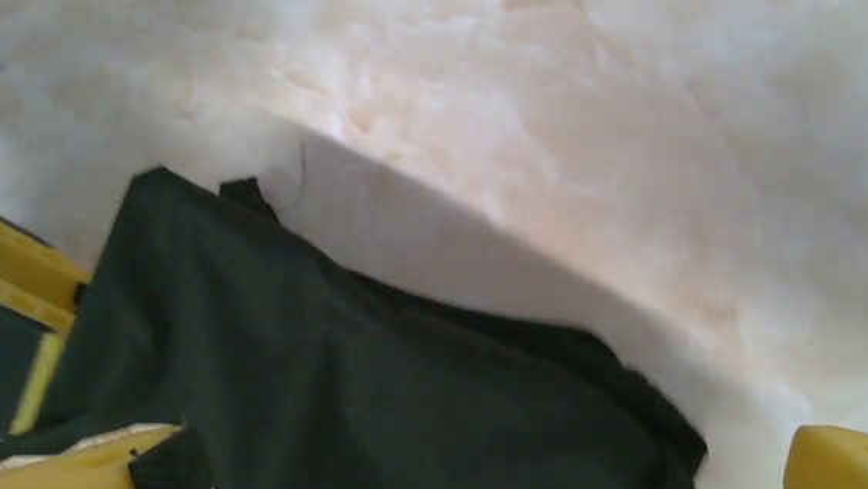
Input: On which side, left or right, of the fingers is the black cloth at <403, 441>?
Output: I'd say left.
Input: Along the gripper's pointing direction, how far is the fingertip plane from the black cloth at <403, 441>?
Output: 6.2cm from the fingertips.
